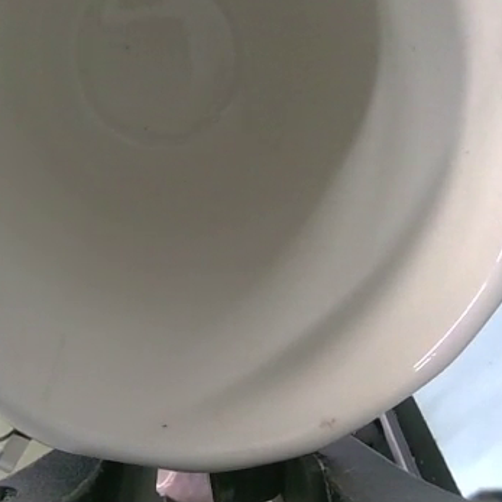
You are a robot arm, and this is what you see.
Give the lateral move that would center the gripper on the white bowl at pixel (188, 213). 0.5 centimetres left
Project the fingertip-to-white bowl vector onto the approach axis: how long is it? ~0.8 centimetres
